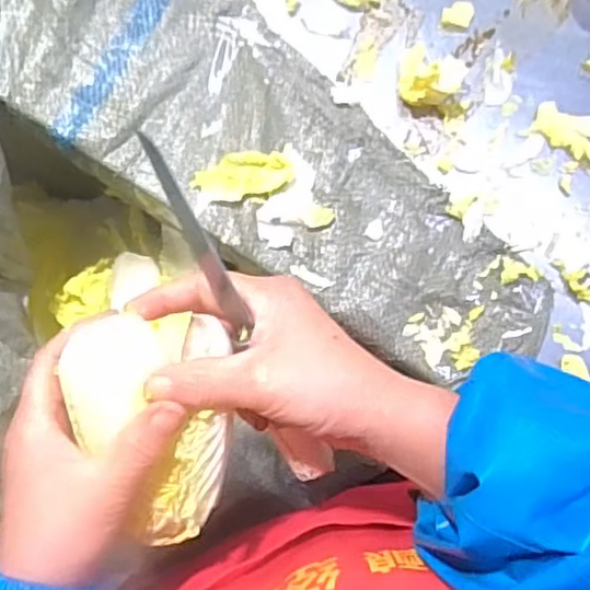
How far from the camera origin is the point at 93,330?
0.360m

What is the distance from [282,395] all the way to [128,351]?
0.282ft

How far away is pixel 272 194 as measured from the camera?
1.626 feet

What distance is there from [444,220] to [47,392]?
29.1cm

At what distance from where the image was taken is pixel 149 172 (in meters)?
0.496

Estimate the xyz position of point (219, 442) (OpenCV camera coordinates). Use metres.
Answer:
(-0.037, 0.072, 0.351)

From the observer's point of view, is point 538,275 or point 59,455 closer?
point 59,455

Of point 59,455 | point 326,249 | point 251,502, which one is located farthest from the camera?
point 251,502

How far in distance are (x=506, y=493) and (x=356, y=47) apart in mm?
337

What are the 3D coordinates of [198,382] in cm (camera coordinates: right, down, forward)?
(-4.5, 4.1, 33.9)

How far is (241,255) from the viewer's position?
0.498 m

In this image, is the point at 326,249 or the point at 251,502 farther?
the point at 251,502

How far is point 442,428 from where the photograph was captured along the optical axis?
323mm

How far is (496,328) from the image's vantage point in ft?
1.642

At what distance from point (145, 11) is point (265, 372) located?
0.996 feet

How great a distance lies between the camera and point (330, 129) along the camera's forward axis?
1.668ft

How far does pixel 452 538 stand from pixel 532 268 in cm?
23.9

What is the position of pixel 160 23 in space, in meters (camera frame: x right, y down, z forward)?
(-0.093, -0.188, 0.506)

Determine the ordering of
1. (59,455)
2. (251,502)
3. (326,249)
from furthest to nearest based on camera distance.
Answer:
(251,502) > (326,249) > (59,455)

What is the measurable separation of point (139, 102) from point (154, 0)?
72mm

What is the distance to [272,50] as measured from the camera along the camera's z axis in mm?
516

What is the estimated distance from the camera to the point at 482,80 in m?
0.523
